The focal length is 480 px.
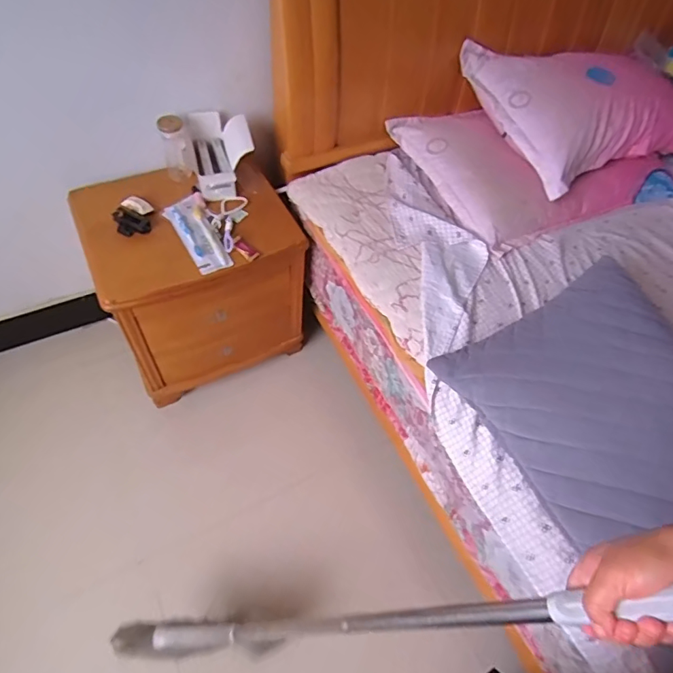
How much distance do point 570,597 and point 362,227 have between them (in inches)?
34.03

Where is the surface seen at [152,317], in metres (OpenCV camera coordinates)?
(-0.412, -0.042, 1.075)

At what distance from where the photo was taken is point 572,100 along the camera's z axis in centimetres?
112.2

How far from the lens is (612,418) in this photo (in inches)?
29.54

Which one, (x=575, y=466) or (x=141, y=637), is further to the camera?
(x=141, y=637)

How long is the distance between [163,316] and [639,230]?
1.156 m

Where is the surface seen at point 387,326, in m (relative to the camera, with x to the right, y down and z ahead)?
(0.107, -0.021, 1.012)

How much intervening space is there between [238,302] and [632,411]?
0.849m

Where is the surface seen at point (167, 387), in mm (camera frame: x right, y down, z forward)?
(-469, 140, 1332)

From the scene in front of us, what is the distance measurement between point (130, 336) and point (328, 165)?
639 mm

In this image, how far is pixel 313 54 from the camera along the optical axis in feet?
3.605

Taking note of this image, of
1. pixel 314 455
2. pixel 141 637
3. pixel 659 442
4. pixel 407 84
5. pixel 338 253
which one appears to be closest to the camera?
pixel 659 442

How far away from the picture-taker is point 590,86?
1143 mm

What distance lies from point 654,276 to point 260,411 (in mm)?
1113

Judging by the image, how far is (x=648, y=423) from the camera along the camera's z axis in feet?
2.444

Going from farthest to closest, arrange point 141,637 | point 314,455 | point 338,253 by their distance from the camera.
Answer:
1. point 314,455
2. point 338,253
3. point 141,637

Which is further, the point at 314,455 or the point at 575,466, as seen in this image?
the point at 314,455

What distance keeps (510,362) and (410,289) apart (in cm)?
30.1

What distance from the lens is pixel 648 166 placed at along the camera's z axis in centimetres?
126.0

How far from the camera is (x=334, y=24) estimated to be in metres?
1.065

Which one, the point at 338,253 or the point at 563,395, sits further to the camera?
the point at 338,253

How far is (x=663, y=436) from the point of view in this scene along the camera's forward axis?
0.736 meters

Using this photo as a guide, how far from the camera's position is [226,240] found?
1.087 m
